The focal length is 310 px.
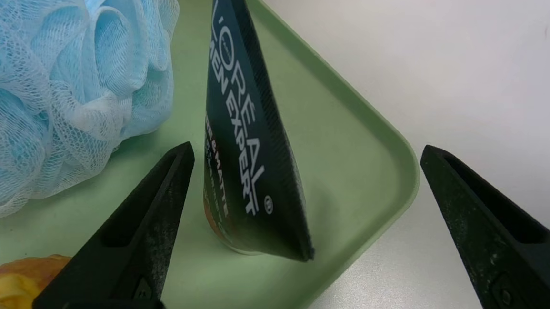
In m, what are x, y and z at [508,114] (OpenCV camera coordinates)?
(0.173, -0.030, 0.222)

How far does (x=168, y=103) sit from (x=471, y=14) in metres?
0.266

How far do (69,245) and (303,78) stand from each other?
6.86 inches

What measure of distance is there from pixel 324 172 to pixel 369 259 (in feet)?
0.188

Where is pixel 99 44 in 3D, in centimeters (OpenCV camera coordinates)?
(-6.8, -4.3, 12.1)

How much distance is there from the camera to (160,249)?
8.8 cm

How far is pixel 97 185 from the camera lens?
177 mm

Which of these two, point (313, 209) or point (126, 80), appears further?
point (313, 209)

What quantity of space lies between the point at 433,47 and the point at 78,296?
0.272 metres

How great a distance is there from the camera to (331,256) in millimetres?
170

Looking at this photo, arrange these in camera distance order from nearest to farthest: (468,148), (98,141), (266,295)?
(98,141), (266,295), (468,148)

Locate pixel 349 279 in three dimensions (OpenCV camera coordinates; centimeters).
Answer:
(4.2, 6.9, 16.7)

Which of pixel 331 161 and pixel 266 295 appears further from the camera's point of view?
pixel 331 161

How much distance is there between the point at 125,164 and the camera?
0.184 meters

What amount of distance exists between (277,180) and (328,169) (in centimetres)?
13.7

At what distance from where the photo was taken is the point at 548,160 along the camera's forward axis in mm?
208

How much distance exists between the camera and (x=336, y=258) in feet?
0.556

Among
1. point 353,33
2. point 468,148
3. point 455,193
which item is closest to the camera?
point 455,193

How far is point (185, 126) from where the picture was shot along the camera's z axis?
19.7cm

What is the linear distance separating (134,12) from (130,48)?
0.015 meters

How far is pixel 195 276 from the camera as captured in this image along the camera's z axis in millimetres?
161

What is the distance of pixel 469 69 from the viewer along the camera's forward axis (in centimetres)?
23.7
